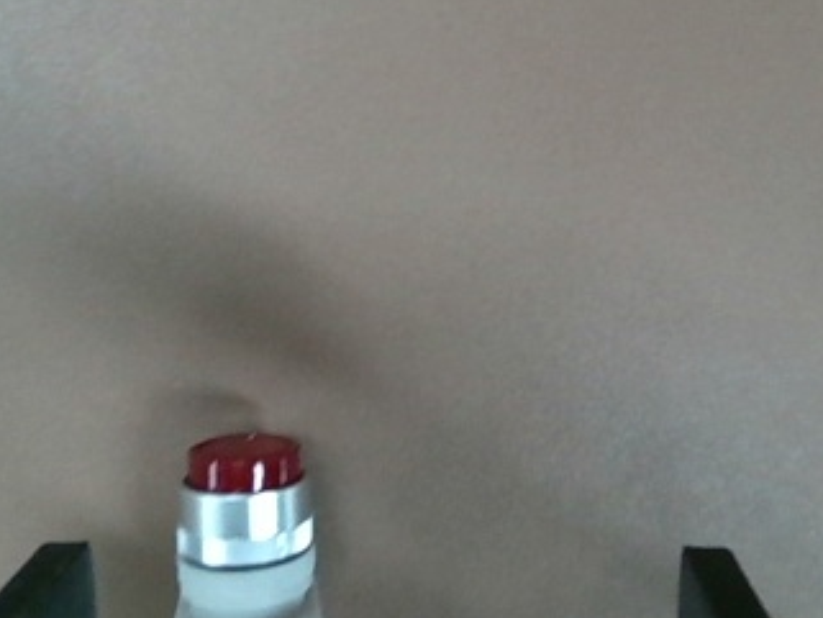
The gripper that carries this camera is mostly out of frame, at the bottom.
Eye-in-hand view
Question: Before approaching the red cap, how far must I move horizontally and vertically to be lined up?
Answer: Left 3.2 centimetres and up 1.2 centimetres

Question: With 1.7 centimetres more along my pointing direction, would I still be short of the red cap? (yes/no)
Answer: Yes

